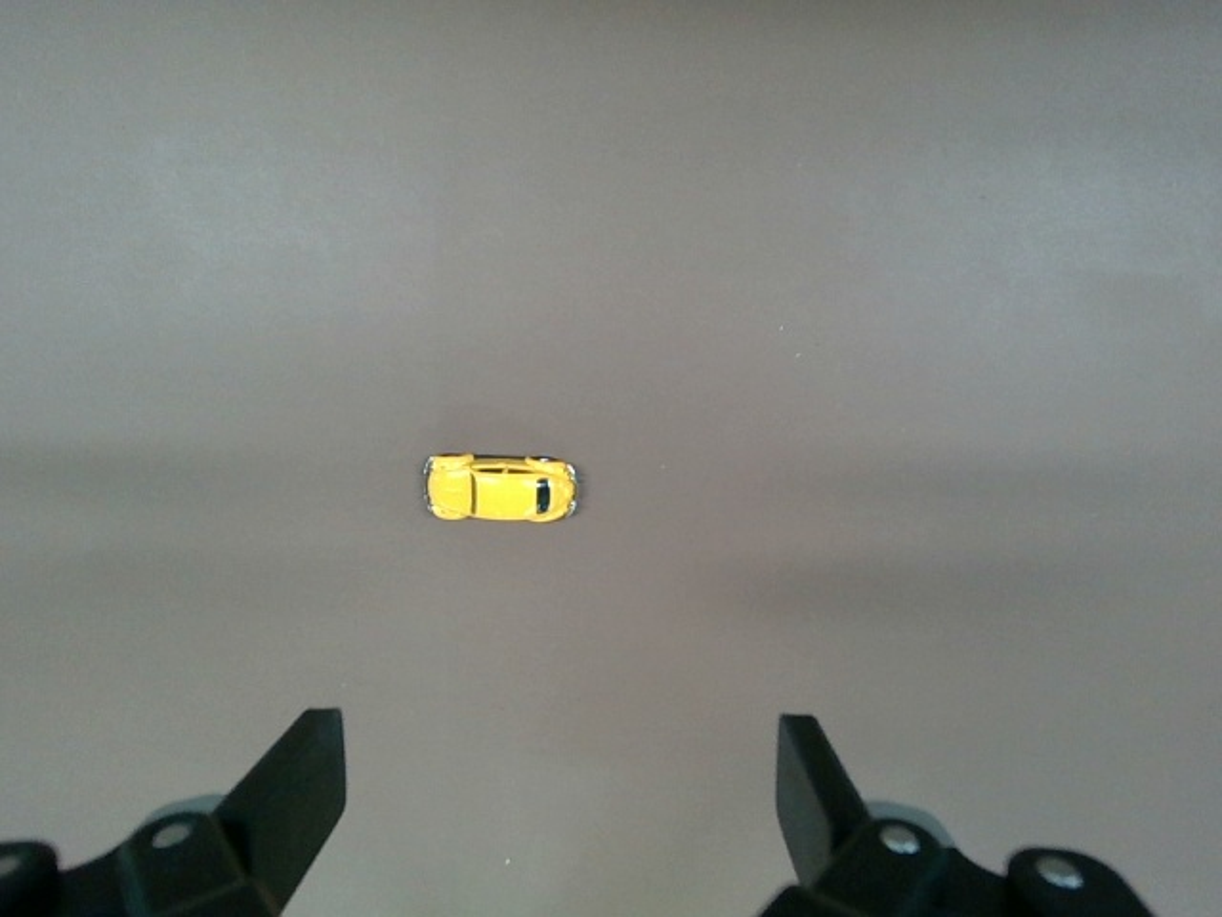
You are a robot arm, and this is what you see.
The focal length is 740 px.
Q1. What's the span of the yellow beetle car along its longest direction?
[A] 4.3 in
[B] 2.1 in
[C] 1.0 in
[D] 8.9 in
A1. A

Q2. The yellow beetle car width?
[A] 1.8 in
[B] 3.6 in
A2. A

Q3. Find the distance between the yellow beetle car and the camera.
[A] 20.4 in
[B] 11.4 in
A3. A

